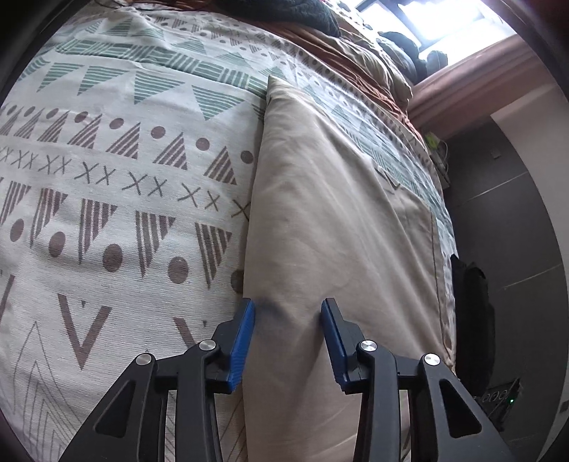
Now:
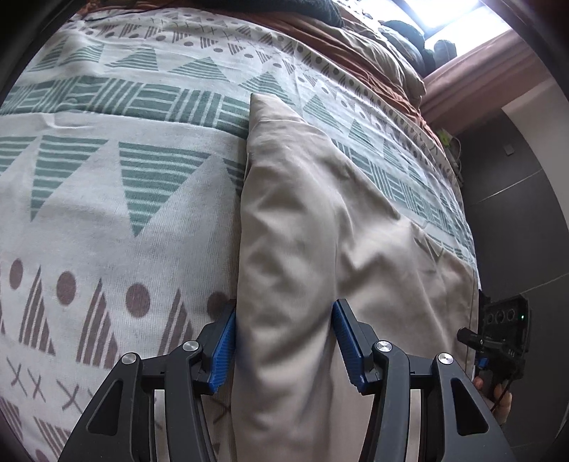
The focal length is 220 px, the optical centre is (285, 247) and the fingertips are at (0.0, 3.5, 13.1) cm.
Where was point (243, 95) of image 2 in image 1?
[261, 77]
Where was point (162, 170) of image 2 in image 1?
[218, 100]
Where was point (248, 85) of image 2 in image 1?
[264, 72]
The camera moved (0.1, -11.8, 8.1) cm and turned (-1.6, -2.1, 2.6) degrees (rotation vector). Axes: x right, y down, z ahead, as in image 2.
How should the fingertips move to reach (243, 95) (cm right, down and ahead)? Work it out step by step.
Match in image 1: (261, 77)
Lens distortion: too large to triangulate
Depth ≈ 17.7 cm
Right of the camera ≈ -4.3 cm
Down from the camera ≈ -15.1 cm
From the fingertips = (right, down, depth) - fingertips = (-4.3, -15.1, 17.7) - (0.0, 3.5, 13.1) = (-4.3, -18.6, 4.6) cm
Would closing now pinch that exact spot? no
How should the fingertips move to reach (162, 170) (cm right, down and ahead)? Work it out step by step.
Match in image 1: (218, 100)
Lens distortion: too large to triangulate
Depth ≈ 11.5 cm
Right of the camera ≈ -7.7 cm
Down from the camera ≈ -4.8 cm
From the fingertips = (right, down, depth) - fingertips = (-7.7, -4.8, 11.5) - (0.0, 3.5, 13.1) = (-7.7, -8.3, -1.6) cm
Would closing now pinch that exact spot? no
